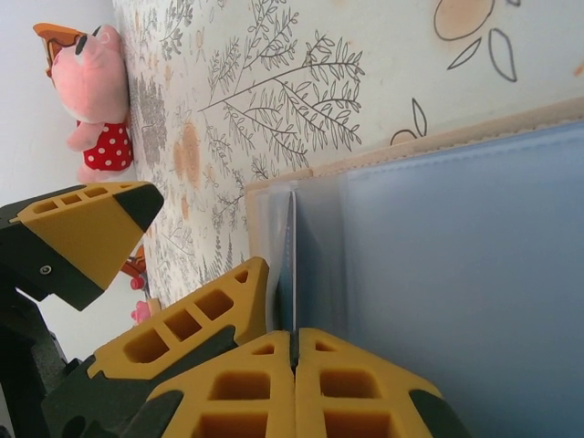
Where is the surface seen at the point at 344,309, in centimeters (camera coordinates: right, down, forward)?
(1.6, 2.8, 10.9)

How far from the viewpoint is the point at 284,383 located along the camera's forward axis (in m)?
0.065

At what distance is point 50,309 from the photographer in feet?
2.025

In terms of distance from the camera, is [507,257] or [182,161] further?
[182,161]

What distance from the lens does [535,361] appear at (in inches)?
2.51

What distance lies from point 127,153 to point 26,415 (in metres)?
0.478

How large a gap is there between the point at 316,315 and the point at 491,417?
0.196ft

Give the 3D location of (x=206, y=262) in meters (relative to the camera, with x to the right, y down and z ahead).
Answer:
(-0.062, 0.032, 0.257)

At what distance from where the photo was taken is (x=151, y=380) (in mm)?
91

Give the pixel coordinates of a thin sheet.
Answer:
(294,255)

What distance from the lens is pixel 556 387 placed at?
0.061 metres

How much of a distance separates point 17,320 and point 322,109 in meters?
0.137

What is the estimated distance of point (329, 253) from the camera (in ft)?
0.372

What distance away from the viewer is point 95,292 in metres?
0.196

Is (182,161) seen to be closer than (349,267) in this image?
No

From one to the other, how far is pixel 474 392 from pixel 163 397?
0.203 feet

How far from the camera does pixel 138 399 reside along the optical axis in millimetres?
87

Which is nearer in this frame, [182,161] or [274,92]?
[274,92]
